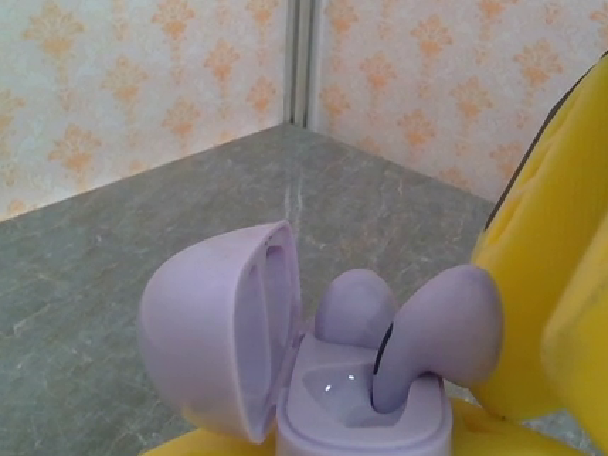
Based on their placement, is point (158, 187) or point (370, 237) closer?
point (370, 237)

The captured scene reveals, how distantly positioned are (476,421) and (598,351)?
4.0 cm

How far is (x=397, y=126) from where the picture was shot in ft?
2.518

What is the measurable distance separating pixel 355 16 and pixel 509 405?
74.1 cm

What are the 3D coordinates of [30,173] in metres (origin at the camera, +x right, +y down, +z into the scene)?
(-0.278, -0.056, 0.595)

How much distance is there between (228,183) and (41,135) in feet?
0.642

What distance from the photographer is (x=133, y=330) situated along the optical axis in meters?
0.440

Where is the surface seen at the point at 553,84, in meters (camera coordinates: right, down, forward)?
(0.283, -0.164, 0.608)

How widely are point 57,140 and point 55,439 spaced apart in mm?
348

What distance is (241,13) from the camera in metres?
0.725

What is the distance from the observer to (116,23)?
604 millimetres

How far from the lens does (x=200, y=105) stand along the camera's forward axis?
2.403 ft

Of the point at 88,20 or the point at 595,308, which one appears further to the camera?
the point at 88,20

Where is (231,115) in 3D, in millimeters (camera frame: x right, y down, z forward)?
(-98, -155, 781)

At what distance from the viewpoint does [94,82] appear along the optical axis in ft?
2.005

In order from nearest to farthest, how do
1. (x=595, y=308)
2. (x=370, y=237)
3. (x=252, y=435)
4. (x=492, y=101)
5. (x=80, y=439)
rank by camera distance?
(x=595, y=308) < (x=252, y=435) < (x=80, y=439) < (x=370, y=237) < (x=492, y=101)

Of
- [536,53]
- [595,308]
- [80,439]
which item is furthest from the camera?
[536,53]

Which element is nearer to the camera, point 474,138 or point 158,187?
point 158,187

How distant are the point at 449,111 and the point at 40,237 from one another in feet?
1.609

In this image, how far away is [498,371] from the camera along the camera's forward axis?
7.6cm

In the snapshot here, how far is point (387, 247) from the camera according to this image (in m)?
0.557

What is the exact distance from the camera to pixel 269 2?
0.756m

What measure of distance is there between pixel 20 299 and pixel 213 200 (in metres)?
0.217
